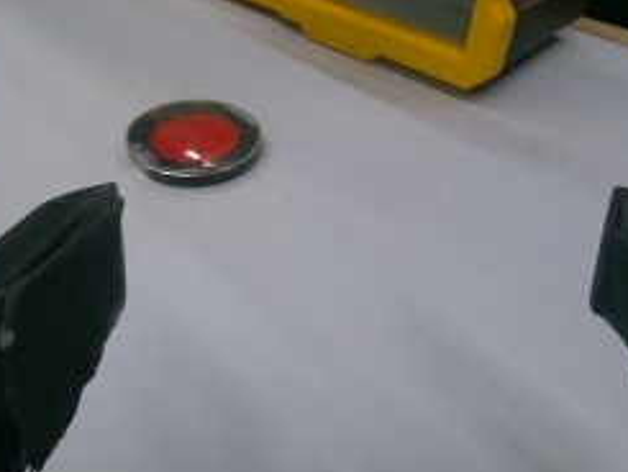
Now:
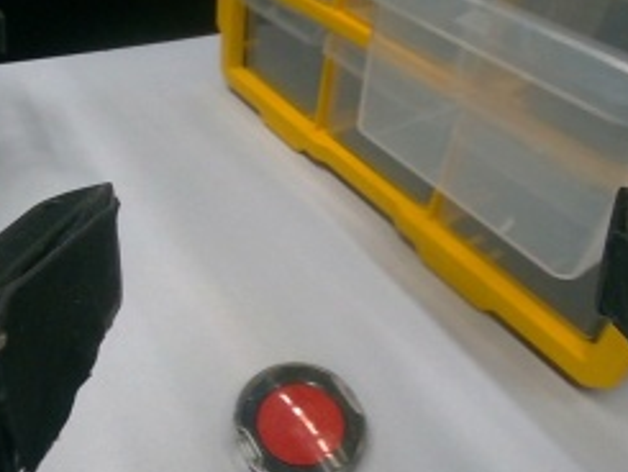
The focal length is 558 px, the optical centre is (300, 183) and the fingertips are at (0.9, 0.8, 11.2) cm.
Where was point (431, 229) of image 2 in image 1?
[312, 0]
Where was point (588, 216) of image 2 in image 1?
out of view
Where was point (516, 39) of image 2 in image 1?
out of view
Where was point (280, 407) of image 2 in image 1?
[174, 128]
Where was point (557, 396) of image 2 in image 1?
[445, 106]
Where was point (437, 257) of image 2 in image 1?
[321, 24]
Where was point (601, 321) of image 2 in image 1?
[467, 25]
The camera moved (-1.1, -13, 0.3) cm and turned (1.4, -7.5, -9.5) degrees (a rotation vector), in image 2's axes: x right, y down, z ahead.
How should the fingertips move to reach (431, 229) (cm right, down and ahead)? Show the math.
Same point in image 1: (312, 0)
Lens distortion: small
With the camera's turn undone = (312, 0) rotated by (-1.4, 7.5, 9.5) degrees = (414, 23)
Shift in y = 23 - 229 = -206 px
Pixels from centre = 23 - 183 = -160 px
Depth = (focal length · move down - pixels from centre · move ahead) / shift = (558 · (-13) - (-160) · 0.3) / (-206) = (-7254 - (-48)) / (-206) = -7206 / (-206) = 35.0 cm
Right of the camera = (x - centre x) · depth / focal length = (431 - 300) · 35.0 / 558 = 8.2 cm
Down from the camera = (y - centre y) · depth / focal length = (229 - 183) · 35.0 / 558 = 2.9 cm
From the fingertips = (right, down, depth) - fingertips = (8.2, 2.9, 35.0) - (0.9, 0.8, 11.2) = (7.3, 2.1, 23.8) cm
If I closed now, would that point be between the fingertips? no
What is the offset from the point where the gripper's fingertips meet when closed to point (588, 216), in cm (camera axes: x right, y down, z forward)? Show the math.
Same point in image 1: out of view, so can't triangulate
Depth ≈ 18.1 cm
Right of the camera = (x - centre x) · depth / focal length = (588 - 300) · 18.1 / 558 = 9.3 cm
Down from the camera = (y - centre y) · depth / focal length = (216 - 183) · 18.1 / 558 = 1.1 cm
From the fingertips = (right, down, depth) - fingertips = (9.3, 1.1, 18.1) - (0.9, 0.8, 11.2) = (8.4, 0.3, 6.9) cm
If I closed now, would that point be between the fingertips? no
